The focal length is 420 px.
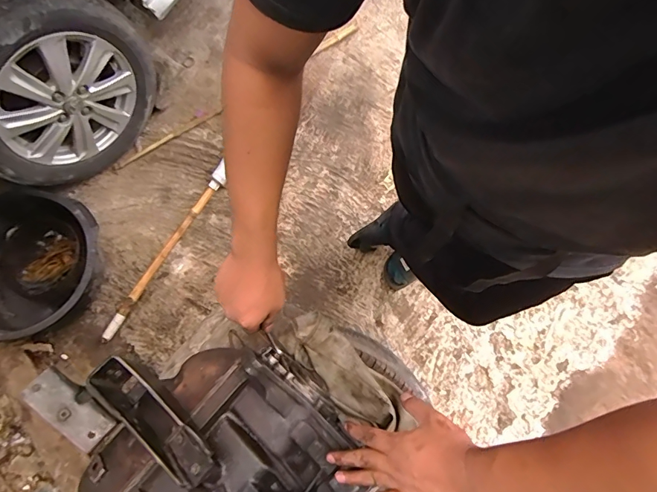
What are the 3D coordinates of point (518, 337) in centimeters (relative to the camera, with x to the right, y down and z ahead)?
(56.6, 27.0, 124.1)

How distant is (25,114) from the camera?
1.10 metres

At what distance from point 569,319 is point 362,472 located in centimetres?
100.6

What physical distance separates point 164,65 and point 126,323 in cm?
83.8

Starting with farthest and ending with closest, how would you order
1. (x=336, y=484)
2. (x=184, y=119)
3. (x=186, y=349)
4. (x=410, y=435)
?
(x=184, y=119) → (x=186, y=349) → (x=336, y=484) → (x=410, y=435)

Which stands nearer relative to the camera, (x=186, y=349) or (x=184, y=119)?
(x=186, y=349)

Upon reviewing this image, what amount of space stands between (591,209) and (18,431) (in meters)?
1.51

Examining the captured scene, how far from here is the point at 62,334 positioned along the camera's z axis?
4.264ft

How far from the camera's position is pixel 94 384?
1.757 feet

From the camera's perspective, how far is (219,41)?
1.53 m

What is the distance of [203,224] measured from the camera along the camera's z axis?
139.1 cm

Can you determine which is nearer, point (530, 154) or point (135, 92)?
point (530, 154)

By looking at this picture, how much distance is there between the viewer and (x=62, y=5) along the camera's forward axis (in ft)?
3.32

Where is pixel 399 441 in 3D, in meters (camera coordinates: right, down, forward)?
(0.074, 0.206, 0.440)

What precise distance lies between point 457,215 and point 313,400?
32.4 cm

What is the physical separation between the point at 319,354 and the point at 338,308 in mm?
613

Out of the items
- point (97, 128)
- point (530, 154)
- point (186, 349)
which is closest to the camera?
point (530, 154)

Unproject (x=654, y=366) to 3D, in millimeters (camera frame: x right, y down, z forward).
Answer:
(918, 340, 1172)

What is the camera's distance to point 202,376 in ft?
2.02

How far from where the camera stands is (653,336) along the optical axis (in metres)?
1.16

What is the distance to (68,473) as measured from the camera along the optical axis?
1145 millimetres

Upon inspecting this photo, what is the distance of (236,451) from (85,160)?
3.794 feet

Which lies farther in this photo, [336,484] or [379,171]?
[379,171]
